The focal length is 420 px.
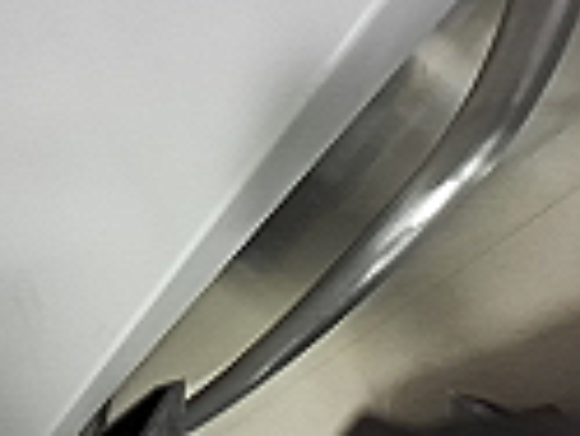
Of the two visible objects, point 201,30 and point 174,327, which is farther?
point 174,327

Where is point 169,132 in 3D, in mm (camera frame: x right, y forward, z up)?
(-55, 185, 39)

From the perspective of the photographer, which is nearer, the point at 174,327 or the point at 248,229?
the point at 248,229

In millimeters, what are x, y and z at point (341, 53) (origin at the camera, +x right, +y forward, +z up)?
(17, 144, 56)

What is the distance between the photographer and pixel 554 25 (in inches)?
5.37

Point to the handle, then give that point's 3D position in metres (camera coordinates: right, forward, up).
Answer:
[406,220], at (0.041, 0.155, -0.001)

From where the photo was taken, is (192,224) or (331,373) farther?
(331,373)

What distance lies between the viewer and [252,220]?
18.0cm

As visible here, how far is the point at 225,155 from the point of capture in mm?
170

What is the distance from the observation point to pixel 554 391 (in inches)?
33.76

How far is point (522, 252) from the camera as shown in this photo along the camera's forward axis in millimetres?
861

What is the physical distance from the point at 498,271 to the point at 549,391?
24.6cm

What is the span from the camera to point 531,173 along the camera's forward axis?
83.8 cm

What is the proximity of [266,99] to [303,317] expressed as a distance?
3.56 inches

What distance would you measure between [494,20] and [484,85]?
0.98 inches

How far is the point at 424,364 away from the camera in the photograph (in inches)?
39.62

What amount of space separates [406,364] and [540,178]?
50.8cm

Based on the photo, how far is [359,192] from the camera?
0.193 meters
